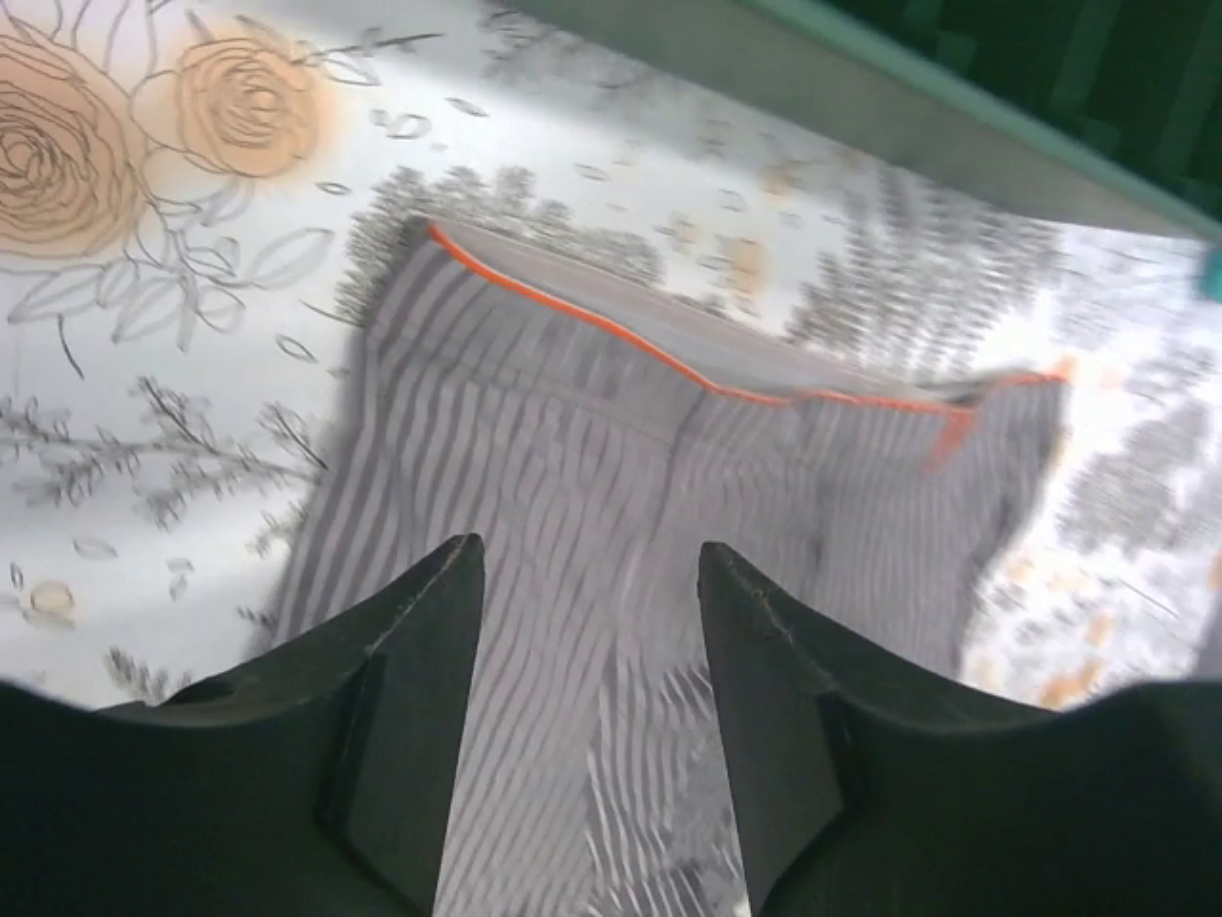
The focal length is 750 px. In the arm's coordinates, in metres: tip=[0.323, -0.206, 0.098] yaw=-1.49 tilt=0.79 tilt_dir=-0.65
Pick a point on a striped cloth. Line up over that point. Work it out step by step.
Striped cloth: pixel (520, 425)
Where the gripper would land: (451, 464)
Offset right in the picture ≈ 0.021 m
Offset up in the picture ≈ 0.008 m
Picture right, in the arm's axes = (cos(yaw), sin(yaw)) = (cos(-1.49), sin(-1.49)) = (0.081, -0.997)
Picture up, in the arm's axes = (-sin(yaw), cos(yaw)) = (0.997, 0.081)
Move = offset right × picture right + offset up × picture up = 0.021 × (0.081, -0.997) + 0.008 × (0.997, 0.081) = (0.010, -0.020) m
New position = tip + move = (0.323, -0.206) + (0.010, -0.020) = (0.333, -0.226) m
Distance to move = √(0.010² + (-0.020)²) = 0.022 m
Lined up before the move (within 0.02 m)? 0.022 ≥ 0.02, so no
